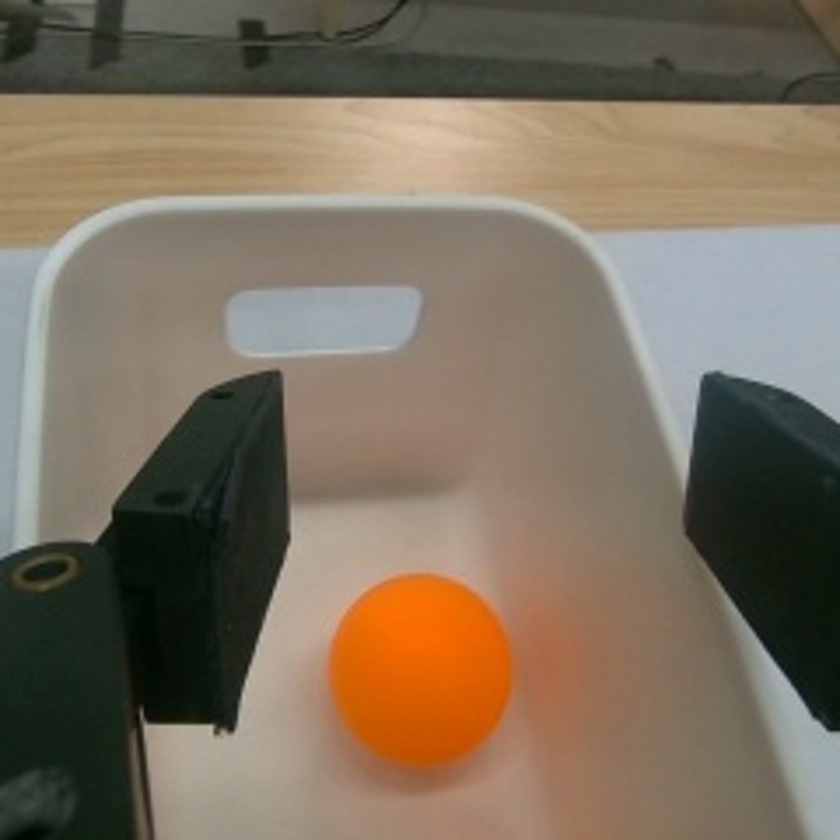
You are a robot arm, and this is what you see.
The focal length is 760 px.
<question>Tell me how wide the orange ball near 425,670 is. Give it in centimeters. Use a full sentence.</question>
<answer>The width of the orange ball near 425,670 is 4.1 cm.</answer>
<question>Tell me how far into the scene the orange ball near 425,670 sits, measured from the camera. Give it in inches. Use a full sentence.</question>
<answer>The orange ball near 425,670 sits 6.5 in from the camera.</answer>
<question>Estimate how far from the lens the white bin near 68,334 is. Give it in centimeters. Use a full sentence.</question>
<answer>The white bin near 68,334 is at a depth of 12.6 cm.</answer>
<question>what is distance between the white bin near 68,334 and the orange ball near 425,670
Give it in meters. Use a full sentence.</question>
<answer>The orange ball near 425,670 lies at a distance from the white bin near 68,334 of about 0.100 m.</answer>
